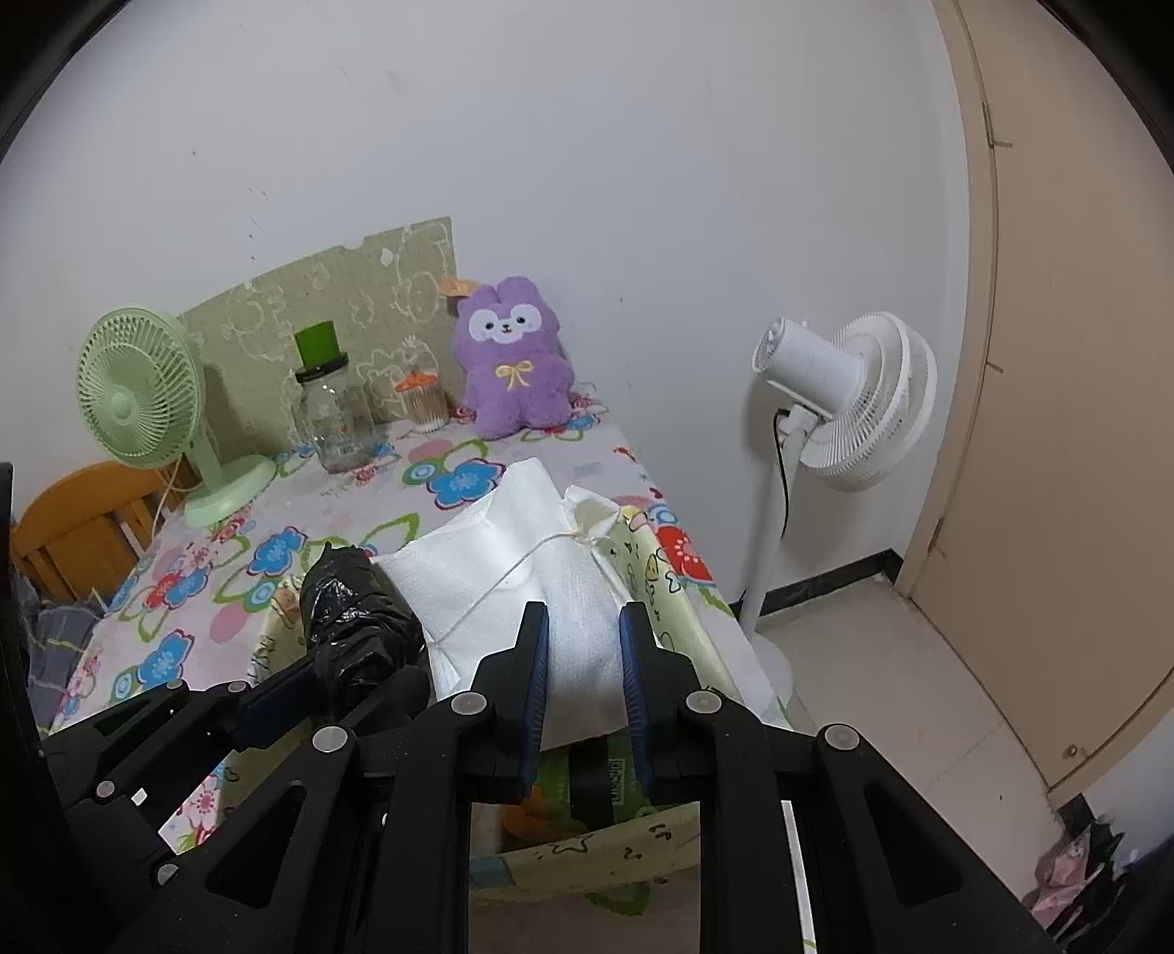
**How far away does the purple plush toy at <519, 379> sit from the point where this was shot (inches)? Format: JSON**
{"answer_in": 20.2}

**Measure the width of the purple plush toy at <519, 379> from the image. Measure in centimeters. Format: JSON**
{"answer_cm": 12.4}

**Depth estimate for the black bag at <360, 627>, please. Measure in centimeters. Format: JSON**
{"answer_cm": 14.3}

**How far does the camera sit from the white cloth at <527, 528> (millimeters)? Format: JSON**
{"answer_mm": 135}

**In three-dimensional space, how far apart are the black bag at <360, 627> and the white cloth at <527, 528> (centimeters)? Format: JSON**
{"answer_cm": 7.3}

